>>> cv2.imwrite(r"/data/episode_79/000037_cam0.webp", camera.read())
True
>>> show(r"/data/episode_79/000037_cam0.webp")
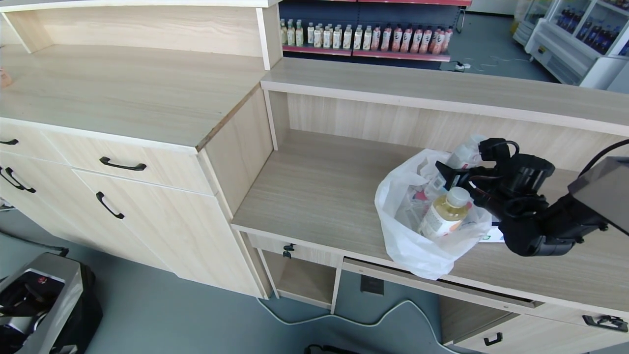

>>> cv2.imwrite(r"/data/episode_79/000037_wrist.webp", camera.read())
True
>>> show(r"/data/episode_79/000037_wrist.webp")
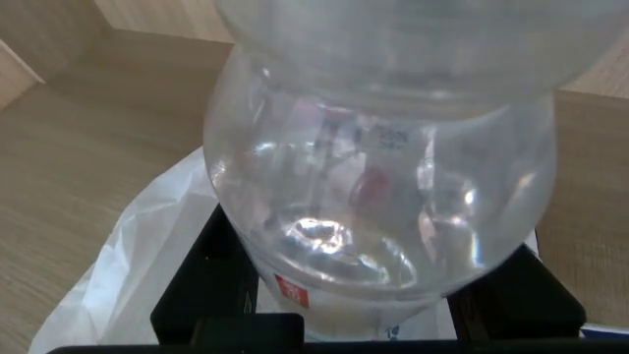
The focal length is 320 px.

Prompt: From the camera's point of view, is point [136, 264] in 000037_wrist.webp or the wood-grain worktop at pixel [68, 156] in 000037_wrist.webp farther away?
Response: The wood-grain worktop at pixel [68, 156] in 000037_wrist.webp

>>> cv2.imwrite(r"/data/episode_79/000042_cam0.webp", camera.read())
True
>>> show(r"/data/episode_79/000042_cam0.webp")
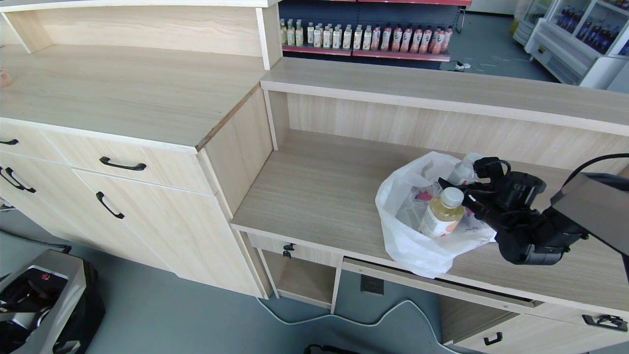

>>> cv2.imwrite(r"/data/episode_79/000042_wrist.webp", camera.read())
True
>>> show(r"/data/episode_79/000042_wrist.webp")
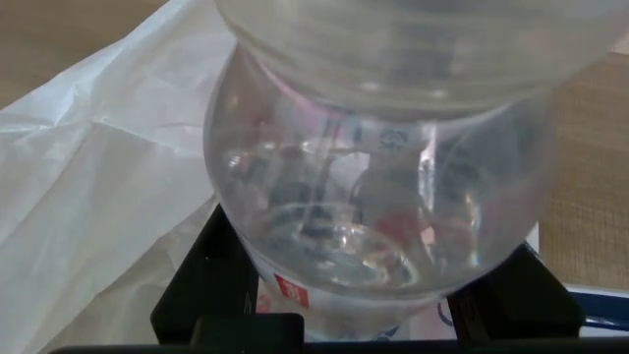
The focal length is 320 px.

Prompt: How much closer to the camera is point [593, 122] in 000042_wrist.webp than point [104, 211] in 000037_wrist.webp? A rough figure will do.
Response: 9 centimetres

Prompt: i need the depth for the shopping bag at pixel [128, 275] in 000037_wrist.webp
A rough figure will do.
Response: ~20 centimetres

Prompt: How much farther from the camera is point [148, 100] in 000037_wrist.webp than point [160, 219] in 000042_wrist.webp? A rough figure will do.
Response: 22 centimetres

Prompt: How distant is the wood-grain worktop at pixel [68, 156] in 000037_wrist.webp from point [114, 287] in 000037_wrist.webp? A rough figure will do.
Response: ~26 centimetres

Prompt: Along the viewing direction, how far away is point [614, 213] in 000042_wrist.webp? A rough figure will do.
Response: ~19 centimetres

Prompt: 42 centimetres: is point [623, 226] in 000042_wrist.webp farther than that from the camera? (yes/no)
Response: No

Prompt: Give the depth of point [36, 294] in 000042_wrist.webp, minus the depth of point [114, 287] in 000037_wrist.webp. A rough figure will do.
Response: -5 centimetres

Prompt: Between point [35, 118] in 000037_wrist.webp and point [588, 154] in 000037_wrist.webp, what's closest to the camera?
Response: Point [588, 154] in 000037_wrist.webp

